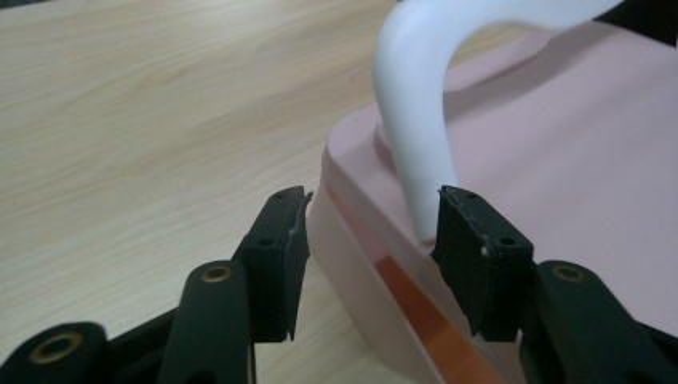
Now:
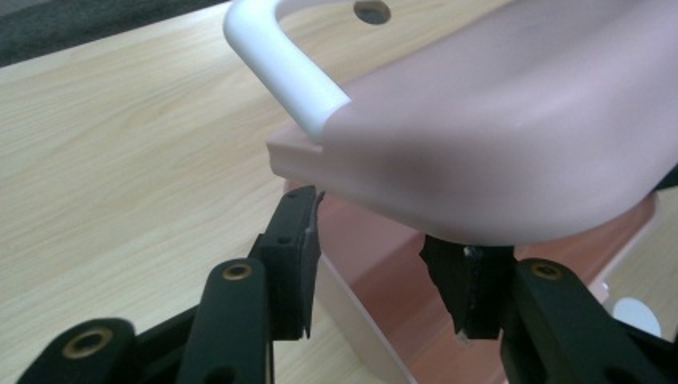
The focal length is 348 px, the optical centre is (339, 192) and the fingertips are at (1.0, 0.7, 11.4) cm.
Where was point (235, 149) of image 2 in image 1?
[257, 120]
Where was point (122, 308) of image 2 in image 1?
[133, 274]
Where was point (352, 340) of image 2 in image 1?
[362, 325]
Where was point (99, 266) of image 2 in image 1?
[110, 230]
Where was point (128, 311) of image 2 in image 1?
[139, 278]
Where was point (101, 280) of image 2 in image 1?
[112, 245]
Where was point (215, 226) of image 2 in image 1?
[231, 199]
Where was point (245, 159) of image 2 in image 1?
[267, 131]
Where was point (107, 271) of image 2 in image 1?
[119, 235]
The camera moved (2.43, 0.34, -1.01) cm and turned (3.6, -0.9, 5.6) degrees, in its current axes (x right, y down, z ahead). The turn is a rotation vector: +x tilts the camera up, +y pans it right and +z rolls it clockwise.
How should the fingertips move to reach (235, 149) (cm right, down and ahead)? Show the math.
Same point in image 1: (257, 120)
Lens distortion: small
With the camera's turn undone = (257, 120) rotated by (-3.6, 0.9, -5.6) degrees = (258, 151)
Parallax in x = 258 - 235 = 23 px
Pixels from centre = 258 - 339 = -81 px
Depth = (focal length * move right - pixels from centre * move ahead) / parallax = (348 * 2.43 - (-81) * (-1.01)) / 23 = (845.64 - 81.81) / 23 = 763.83 / 23 = 33.2 cm
Right of the camera = (x - centre x) * depth / focal length = (235 - 339) * 33.2 / 348 = -9.9 cm
Down from the camera = (y - centre y) * depth / focal length = (149 - 192) * 33.2 / 348 = -4.1 cm
Offset = (right, down, depth) - fingertips = (-9.9, -4.1, 33.2) - (1.0, 0.7, 11.4) = (-10.9, -4.8, 21.8) cm
Between the fingers? no
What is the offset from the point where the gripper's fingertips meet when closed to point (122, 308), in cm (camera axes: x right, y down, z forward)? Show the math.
Same point in image 1: (133, 274)
Lens distortion: small
With the camera's turn undone = (133, 274) rotated by (-3.6, 0.9, -5.6) degrees = (147, 316)
Parallax in x = 147 - 122 = 25 px
Pixels from centre = 147 - 339 = -192 px
Depth = (focal length * move right - pixels from centre * move ahead) / parallax = (348 * 2.43 - (-192) * (-1.01)) / 25 = (845.64 - 193.92) / 25 = 651.72 / 25 = 26.1 cm
Right of the camera ≈ -16.4 cm
Down from the camera ≈ 8.8 cm
Offset = (right, down, depth) - fingertips = (-16.4, 8.8, 26.1) - (1.0, 0.7, 11.4) = (-17.4, 8.1, 14.7) cm
Between the fingers? no
